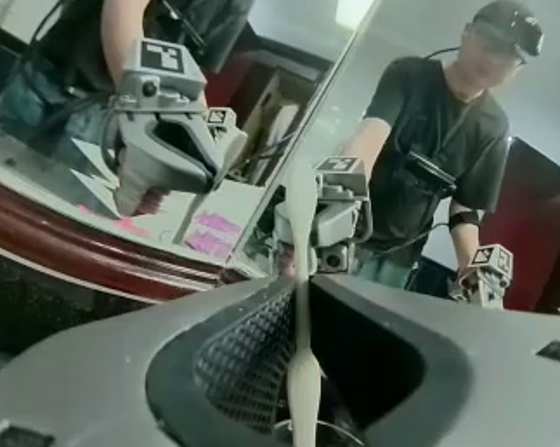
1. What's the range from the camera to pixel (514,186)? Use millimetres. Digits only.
1342
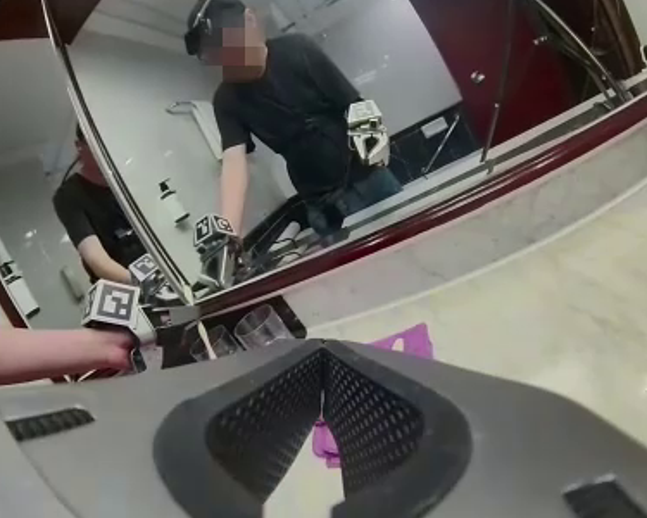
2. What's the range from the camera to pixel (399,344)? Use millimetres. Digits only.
337
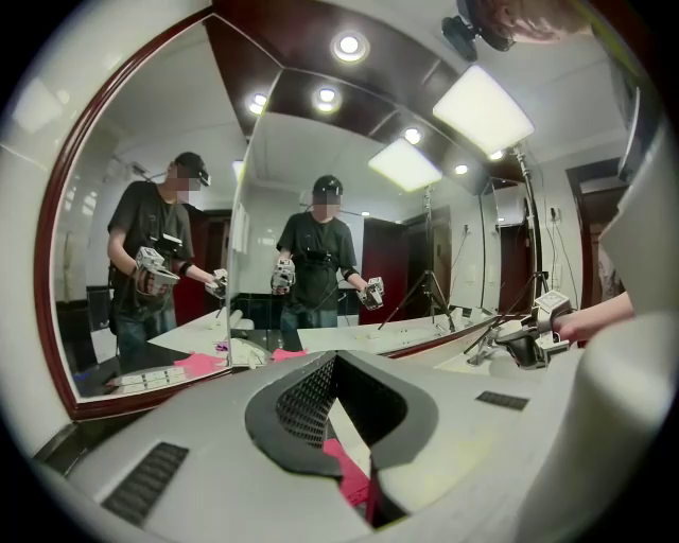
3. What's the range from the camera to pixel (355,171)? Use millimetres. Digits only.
1426
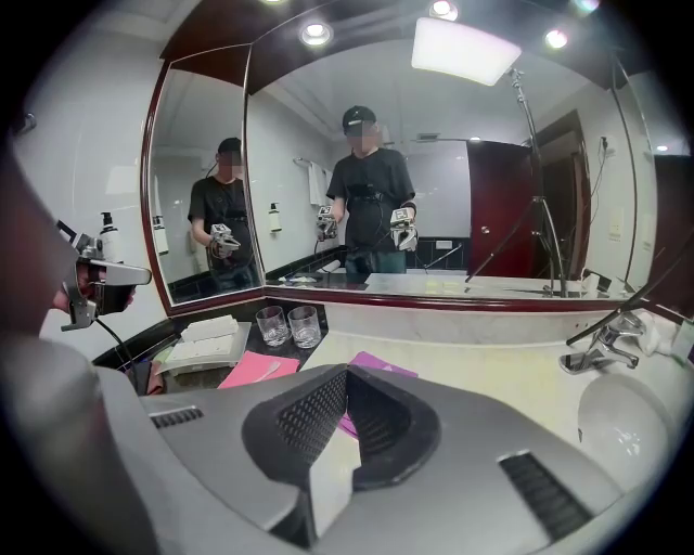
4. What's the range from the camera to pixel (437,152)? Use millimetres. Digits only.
1698
